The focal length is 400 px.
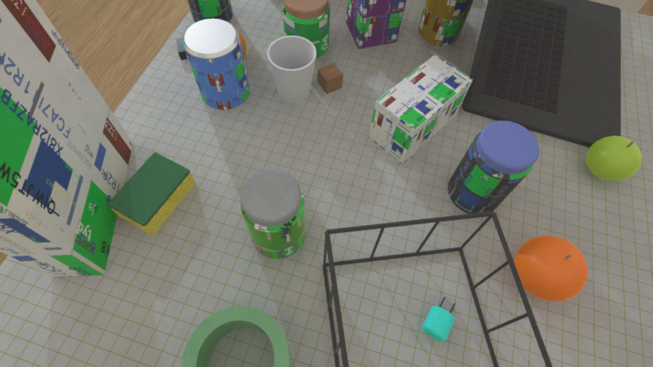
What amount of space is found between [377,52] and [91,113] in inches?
17.29

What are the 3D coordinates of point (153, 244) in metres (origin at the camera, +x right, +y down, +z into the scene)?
(-0.215, 0.076, 0.498)

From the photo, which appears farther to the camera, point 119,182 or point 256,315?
point 119,182

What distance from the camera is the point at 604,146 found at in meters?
0.531

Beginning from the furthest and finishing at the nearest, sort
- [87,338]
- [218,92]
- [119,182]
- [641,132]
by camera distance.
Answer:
[641,132]
[218,92]
[119,182]
[87,338]

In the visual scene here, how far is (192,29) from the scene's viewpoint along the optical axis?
52.9 cm

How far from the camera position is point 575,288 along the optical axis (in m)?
0.430

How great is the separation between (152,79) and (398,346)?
1.729ft

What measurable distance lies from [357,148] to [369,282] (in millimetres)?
194

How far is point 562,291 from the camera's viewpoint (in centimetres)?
43.0

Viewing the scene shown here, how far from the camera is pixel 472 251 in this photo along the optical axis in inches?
19.89

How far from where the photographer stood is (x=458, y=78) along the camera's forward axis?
53.9 cm

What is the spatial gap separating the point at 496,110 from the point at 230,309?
18.49 inches

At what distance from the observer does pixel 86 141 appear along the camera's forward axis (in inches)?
17.60

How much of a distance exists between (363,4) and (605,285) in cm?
50.0

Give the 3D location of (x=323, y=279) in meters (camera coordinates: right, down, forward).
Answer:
(-0.003, 0.116, 0.483)

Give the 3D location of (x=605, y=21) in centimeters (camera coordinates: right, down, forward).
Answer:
(49.5, -28.8, 71.0)

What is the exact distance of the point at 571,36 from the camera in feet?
2.261

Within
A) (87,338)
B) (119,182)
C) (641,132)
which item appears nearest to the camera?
(87,338)

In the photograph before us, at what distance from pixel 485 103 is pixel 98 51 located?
149.3 cm

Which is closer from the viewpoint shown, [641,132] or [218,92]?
[218,92]

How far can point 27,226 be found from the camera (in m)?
0.348

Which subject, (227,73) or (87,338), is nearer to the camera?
(87,338)
